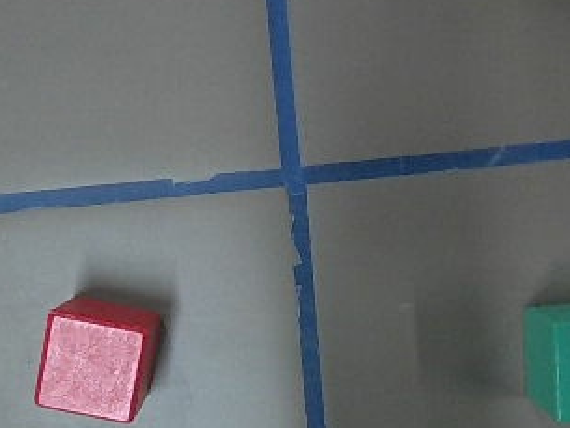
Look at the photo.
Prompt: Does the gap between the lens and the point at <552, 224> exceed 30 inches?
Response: no

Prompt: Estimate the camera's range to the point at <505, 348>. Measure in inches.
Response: approximately 18.1 inches

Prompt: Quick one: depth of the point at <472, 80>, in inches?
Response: approximately 17.8 inches

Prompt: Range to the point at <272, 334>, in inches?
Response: approximately 18.0 inches

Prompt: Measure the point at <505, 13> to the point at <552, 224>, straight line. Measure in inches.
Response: approximately 4.3 inches

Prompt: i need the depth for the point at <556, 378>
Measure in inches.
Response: approximately 16.3 inches

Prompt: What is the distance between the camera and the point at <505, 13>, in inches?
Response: approximately 17.8 inches

